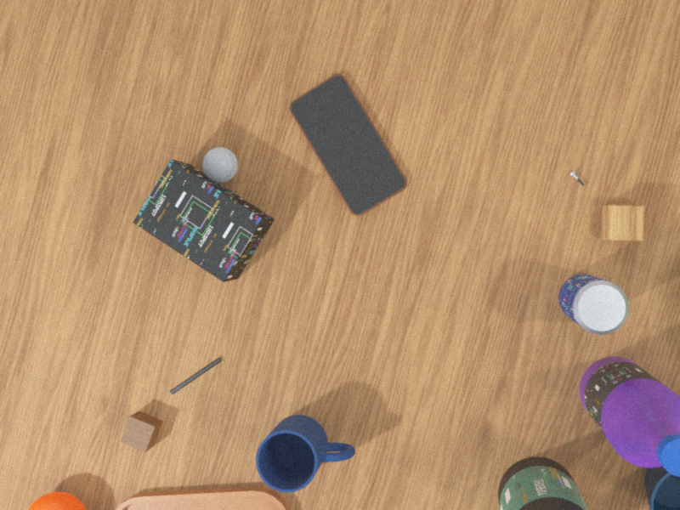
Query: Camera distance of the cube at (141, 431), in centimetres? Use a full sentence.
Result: The z-distance from the camera to the cube at (141, 431) is 105.4cm.
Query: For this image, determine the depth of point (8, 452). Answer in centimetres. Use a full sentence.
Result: The camera is separated from point (8, 452) by 110.9cm.
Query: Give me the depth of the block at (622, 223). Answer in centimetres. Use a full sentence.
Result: Looking through the camera, the block at (622, 223) is about 97.6cm away.
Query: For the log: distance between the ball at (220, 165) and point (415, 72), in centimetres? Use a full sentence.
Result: The straight-line distance between the ball at (220, 165) and point (415, 72) is 24.3cm.
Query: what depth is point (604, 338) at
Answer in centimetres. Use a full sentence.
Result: The distance from the camera to point (604, 338) is 101.8cm.
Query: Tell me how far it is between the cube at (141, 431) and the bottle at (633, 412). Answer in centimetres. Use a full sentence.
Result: The distance from the cube at (141, 431) to the bottle at (633, 412) is 54.9cm.
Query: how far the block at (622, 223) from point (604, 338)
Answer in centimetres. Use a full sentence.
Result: The distance of the block at (622, 223) from point (604, 338) is about 13.4cm.
